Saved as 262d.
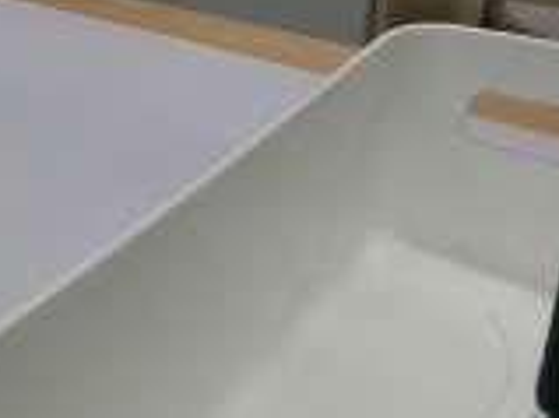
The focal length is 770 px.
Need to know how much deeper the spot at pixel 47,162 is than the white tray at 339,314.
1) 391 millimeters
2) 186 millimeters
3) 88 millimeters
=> 3
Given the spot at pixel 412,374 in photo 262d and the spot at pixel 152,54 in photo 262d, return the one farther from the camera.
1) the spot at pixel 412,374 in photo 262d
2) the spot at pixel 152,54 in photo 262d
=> 2
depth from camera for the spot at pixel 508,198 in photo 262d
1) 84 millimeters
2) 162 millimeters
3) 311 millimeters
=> 3
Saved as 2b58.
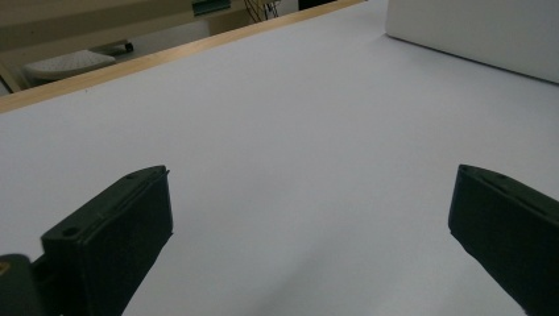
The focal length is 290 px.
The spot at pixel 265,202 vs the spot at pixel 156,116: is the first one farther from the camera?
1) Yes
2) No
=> 2
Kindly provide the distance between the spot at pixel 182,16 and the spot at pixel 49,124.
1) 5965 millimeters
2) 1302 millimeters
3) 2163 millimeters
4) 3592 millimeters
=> 2
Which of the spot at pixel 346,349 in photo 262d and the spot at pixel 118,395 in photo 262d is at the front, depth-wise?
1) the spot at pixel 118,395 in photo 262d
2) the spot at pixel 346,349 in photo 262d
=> 1
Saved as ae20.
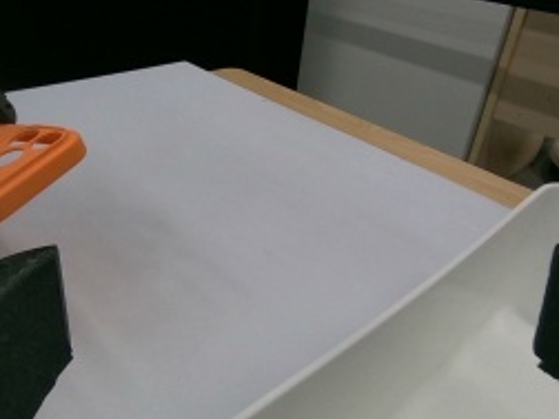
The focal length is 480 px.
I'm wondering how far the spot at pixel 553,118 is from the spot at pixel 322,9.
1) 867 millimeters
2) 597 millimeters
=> 1
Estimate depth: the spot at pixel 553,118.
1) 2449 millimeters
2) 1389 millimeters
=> 2
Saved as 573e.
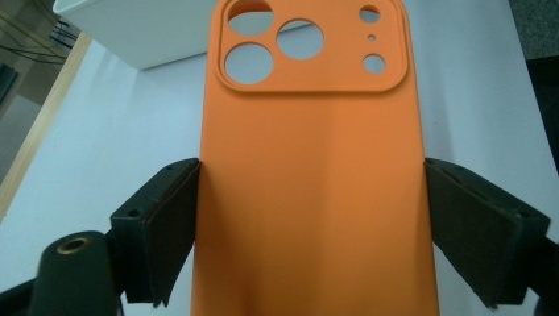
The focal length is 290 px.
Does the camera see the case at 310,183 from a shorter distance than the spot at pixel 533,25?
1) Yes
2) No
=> 1
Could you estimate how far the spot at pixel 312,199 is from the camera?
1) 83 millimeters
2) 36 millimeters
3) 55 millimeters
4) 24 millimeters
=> 1
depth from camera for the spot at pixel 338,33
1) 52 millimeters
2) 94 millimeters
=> 2
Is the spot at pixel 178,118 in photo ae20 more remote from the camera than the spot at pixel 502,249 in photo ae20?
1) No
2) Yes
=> 2
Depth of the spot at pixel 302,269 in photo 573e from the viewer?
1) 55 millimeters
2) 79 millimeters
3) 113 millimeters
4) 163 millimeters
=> 2
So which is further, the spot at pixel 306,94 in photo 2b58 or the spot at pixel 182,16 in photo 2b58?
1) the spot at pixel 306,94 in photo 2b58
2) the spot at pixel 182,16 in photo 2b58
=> 2
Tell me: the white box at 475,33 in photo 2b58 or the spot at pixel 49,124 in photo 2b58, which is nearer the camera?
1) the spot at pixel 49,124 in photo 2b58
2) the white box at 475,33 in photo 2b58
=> 1
